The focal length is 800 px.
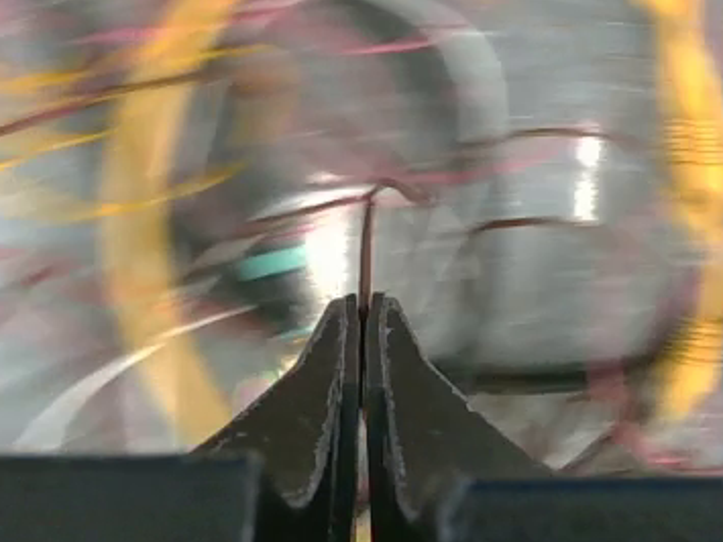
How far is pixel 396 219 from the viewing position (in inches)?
9.06

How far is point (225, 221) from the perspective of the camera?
0.216 meters

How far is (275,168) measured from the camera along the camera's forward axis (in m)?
0.217

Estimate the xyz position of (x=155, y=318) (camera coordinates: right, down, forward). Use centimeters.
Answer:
(-5.5, 1.3, 21.7)

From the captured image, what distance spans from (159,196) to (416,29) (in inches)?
3.34

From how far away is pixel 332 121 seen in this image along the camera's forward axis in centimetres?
22.0

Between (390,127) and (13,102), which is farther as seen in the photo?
(390,127)

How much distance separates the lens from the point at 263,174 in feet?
0.711

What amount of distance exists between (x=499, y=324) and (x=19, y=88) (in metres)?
0.151

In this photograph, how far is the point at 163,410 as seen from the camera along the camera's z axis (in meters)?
0.223

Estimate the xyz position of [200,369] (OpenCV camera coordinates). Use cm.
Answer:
(-4.4, 2.7, 22.3)

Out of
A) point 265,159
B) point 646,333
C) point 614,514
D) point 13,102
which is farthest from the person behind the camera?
point 646,333

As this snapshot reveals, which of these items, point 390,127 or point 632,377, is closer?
point 390,127

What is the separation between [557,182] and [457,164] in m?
0.035

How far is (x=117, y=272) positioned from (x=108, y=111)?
0.138 feet

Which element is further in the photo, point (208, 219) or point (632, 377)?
point (632, 377)

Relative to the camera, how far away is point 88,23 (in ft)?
0.646

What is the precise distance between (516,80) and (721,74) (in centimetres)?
7.5

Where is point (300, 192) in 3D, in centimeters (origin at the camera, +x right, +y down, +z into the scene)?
(-1.7, -2.2, 22.1)

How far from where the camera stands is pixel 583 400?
0.862ft

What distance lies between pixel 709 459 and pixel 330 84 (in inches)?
7.50

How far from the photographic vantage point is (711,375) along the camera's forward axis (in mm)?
278

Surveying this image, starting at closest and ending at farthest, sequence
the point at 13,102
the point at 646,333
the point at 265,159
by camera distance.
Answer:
the point at 13,102 → the point at 265,159 → the point at 646,333
